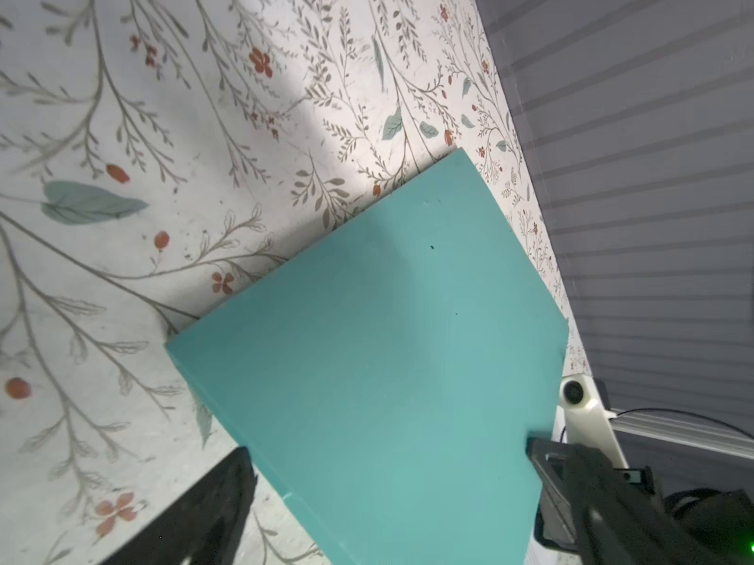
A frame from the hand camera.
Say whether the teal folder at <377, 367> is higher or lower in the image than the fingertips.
higher

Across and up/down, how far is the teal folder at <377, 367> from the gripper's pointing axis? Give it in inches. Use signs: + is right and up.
(-0.6, -1.4)

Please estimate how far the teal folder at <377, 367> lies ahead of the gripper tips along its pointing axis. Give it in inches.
3.2

